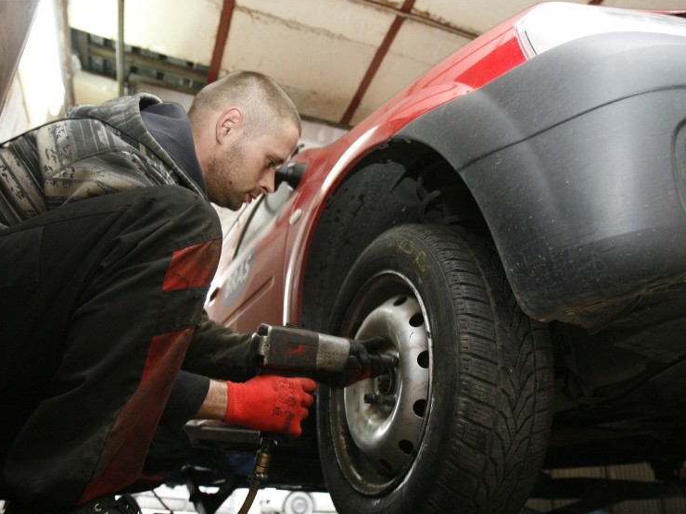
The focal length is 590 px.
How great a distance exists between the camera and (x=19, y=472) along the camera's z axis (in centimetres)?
84

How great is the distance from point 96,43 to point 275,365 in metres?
4.05

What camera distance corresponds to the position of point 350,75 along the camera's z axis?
466cm

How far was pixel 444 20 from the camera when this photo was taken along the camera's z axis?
4.18 metres

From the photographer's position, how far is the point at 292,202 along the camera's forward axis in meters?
1.88

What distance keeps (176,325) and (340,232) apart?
687mm

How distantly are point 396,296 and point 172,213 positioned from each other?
50 centimetres

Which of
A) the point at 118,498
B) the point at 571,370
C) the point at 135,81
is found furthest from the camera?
the point at 135,81

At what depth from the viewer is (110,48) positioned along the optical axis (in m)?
4.51

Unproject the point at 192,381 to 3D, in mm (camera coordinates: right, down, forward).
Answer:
(-342, 282, 1332)

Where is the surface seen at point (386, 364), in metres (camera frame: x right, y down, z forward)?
(0.09, 0.22, 1.21)

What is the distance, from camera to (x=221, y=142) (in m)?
1.58

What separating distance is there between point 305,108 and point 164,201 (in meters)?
4.21

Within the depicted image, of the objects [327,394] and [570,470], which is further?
[570,470]

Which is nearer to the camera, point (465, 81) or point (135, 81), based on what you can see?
point (465, 81)

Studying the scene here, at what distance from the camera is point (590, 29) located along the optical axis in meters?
0.97

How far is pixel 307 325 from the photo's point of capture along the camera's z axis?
1592 mm

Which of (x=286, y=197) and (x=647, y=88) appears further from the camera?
(x=286, y=197)

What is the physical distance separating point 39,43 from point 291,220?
274 centimetres

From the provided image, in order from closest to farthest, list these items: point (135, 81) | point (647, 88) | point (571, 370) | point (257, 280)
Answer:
point (647, 88) < point (571, 370) < point (257, 280) < point (135, 81)

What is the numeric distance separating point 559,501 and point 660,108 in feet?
12.0

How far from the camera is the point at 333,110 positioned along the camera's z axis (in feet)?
16.6

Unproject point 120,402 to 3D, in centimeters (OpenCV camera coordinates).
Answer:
(-34, 22, 89)
